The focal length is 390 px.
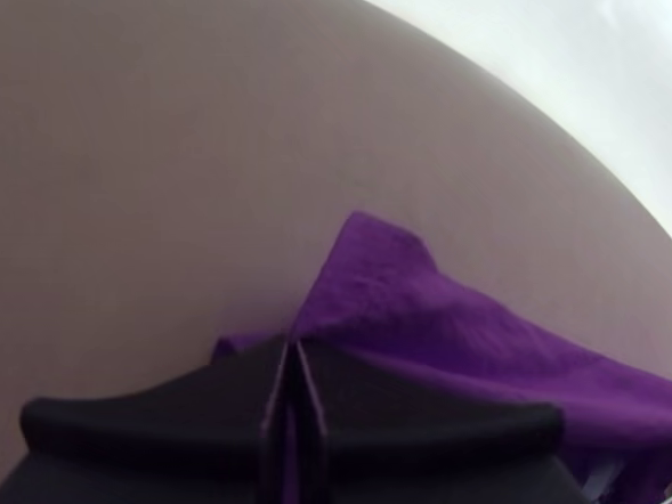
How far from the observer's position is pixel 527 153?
28.2 cm

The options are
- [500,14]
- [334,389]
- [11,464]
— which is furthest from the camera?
[500,14]

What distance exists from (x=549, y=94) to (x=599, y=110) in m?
0.079

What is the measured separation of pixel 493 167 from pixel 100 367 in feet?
0.890

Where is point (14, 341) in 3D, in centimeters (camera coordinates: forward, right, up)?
(13.6, -14.9, -4.4)

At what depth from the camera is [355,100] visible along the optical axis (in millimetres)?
226

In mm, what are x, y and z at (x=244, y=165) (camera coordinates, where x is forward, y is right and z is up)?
(193, -46, 44)

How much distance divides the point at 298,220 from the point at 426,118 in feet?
0.381

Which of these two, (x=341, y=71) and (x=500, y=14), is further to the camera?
(x=500, y=14)

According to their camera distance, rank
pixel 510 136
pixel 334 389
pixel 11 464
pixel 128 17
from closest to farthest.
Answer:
1. pixel 334 389
2. pixel 11 464
3. pixel 128 17
4. pixel 510 136

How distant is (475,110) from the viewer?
265mm

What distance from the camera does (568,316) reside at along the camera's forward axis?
0.275m

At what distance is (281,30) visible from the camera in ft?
0.706

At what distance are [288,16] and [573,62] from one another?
34.6 cm

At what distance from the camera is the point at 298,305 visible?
0.634ft

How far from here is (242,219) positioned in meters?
0.189

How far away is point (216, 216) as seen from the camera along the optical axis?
0.184m

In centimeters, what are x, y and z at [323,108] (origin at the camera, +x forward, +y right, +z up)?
(21.7, -0.6, 8.2)

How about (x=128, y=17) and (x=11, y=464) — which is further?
(x=128, y=17)

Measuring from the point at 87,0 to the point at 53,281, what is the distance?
0.174m

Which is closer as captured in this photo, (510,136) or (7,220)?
(7,220)

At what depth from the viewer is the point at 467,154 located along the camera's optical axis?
0.253m
